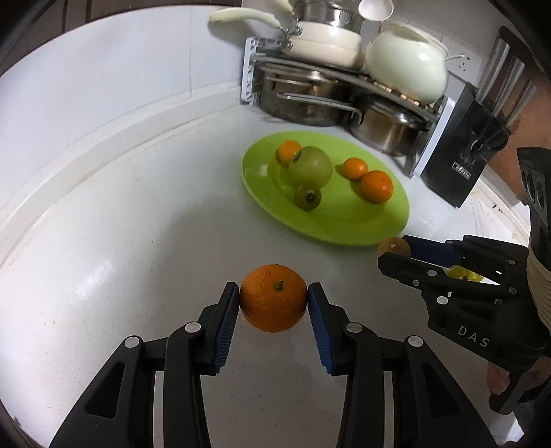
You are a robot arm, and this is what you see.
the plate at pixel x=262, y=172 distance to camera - 242 mm
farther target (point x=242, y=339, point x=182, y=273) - point x=182, y=273
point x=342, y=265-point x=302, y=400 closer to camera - point x=302, y=400
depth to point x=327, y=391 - 121 mm
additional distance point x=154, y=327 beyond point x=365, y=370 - 82 mm
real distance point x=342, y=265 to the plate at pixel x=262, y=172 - 138 mm
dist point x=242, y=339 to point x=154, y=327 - 71 mm
